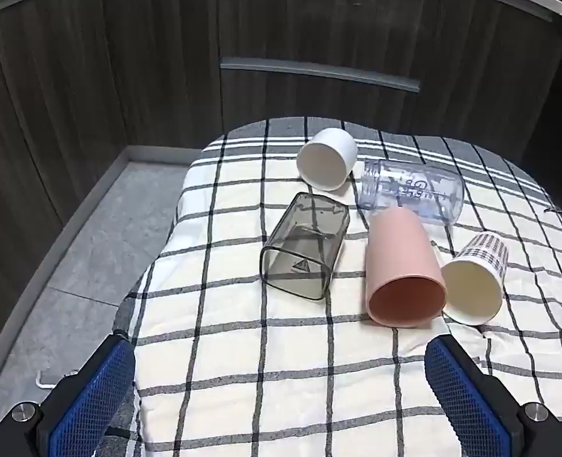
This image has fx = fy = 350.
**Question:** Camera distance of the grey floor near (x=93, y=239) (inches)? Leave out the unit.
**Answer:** 39.9

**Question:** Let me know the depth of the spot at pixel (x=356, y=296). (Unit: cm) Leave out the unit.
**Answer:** 33.9

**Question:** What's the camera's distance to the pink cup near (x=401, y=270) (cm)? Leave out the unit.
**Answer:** 27.8

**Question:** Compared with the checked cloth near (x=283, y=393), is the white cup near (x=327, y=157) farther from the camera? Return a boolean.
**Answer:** true

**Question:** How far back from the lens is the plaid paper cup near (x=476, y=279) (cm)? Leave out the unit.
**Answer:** 29.2

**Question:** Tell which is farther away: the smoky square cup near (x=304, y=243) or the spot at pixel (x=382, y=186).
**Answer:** spot at pixel (x=382, y=186)

